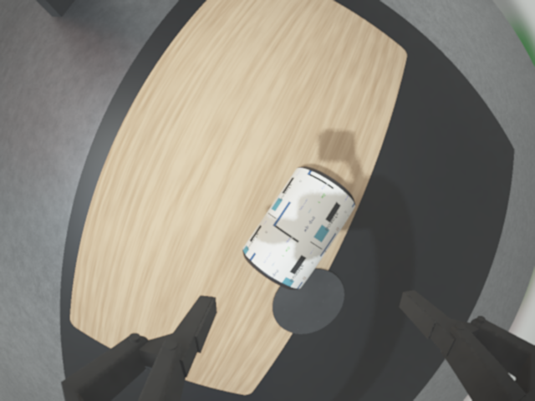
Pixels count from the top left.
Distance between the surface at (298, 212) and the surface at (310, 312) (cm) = 16.5 centimetres
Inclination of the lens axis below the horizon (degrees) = 80°
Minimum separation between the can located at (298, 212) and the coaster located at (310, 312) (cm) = 1.7 centimetres
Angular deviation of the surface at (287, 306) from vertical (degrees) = 90°
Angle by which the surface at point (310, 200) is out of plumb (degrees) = 61°
